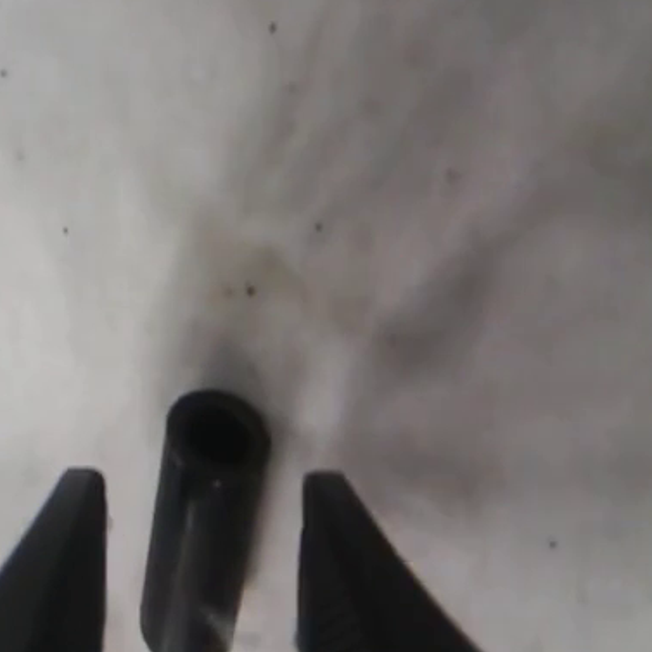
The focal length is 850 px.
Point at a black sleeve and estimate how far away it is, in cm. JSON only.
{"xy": [203, 531], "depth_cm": 13.4}
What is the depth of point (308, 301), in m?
0.12
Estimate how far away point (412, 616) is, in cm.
7.9
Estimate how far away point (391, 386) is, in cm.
12.5
